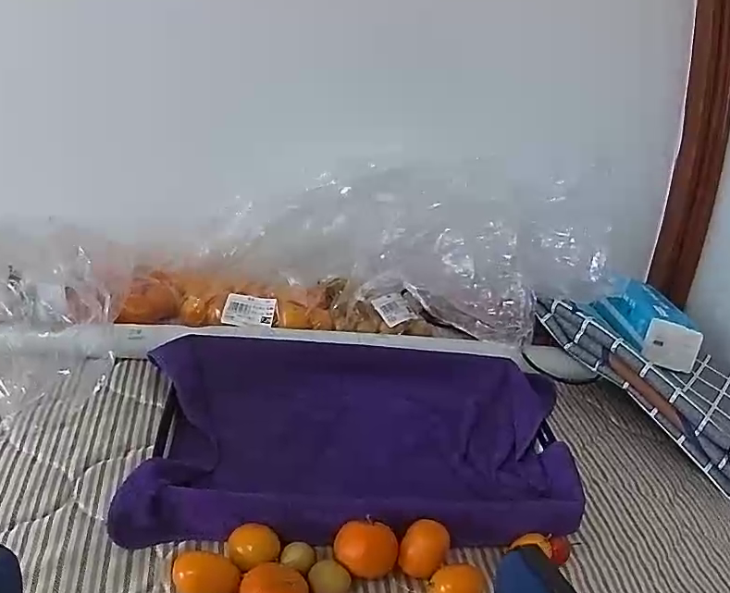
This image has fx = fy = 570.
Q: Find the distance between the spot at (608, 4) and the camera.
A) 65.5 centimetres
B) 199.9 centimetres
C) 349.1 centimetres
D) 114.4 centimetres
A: A) 65.5 centimetres
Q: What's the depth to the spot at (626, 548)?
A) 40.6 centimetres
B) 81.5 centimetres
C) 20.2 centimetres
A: A) 40.6 centimetres
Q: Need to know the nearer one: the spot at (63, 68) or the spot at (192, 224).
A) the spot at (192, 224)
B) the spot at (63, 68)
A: B) the spot at (63, 68)
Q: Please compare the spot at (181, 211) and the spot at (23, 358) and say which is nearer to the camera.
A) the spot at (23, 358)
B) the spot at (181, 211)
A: A) the spot at (23, 358)
